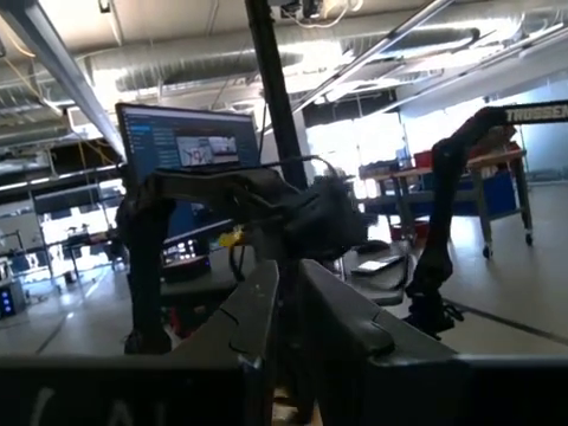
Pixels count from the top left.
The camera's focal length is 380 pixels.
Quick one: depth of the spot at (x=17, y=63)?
In camera coordinates, the spot at (x=17, y=63) has a depth of 134.8in.
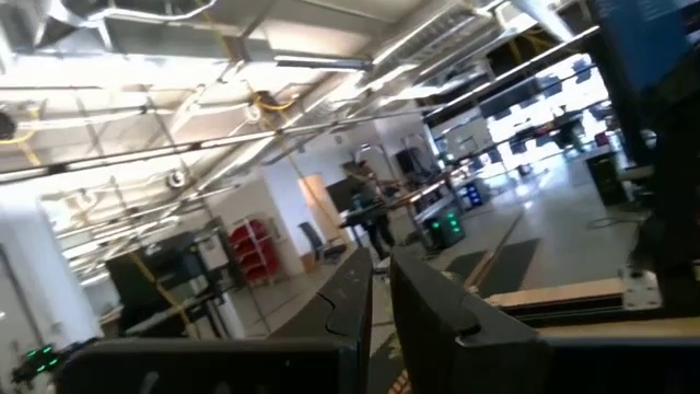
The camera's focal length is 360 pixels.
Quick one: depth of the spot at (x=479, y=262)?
In camera coordinates, the spot at (x=479, y=262) has a depth of 146.3in.
